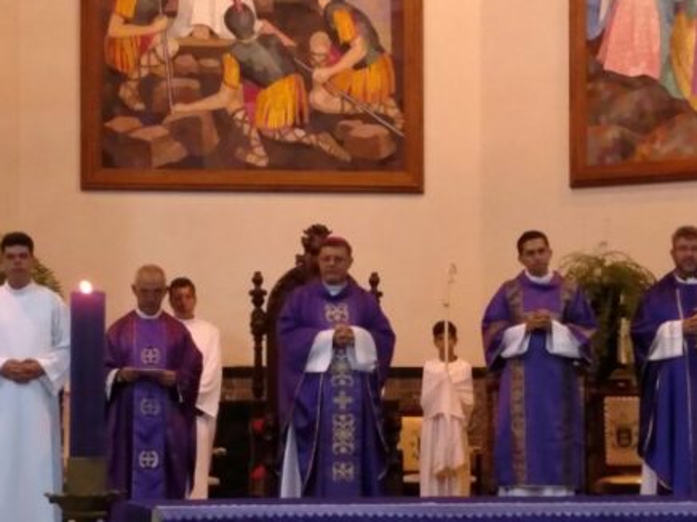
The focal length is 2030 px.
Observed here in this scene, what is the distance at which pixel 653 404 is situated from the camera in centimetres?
1077

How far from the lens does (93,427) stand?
16.1ft

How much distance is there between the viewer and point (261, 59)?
15300 mm

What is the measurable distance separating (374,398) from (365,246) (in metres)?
4.53

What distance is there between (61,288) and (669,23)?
15.7 feet

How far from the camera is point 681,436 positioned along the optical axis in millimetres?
10651

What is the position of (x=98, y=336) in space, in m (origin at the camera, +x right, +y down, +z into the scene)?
(-0.62, 0.19, 5.05)

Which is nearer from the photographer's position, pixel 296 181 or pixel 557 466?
pixel 557 466

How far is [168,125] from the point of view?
598 inches

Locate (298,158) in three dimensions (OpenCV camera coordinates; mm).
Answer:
(-378, -768, 15280)

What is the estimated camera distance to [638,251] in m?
14.7

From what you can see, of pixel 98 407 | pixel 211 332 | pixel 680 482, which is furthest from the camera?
pixel 211 332

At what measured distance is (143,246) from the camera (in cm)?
1506

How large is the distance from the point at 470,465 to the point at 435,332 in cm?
99

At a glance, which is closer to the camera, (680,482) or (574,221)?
(680,482)

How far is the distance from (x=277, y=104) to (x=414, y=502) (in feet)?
30.9

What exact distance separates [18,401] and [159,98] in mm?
5249

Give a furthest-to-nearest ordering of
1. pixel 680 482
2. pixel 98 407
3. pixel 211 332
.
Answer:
pixel 211 332 > pixel 680 482 > pixel 98 407

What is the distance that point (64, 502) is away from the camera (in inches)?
192

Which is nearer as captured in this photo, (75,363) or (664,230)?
(75,363)

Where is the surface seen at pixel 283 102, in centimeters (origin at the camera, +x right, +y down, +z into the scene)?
(-49, -119, 1530)

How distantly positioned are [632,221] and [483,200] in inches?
50.6

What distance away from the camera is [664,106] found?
1467 centimetres
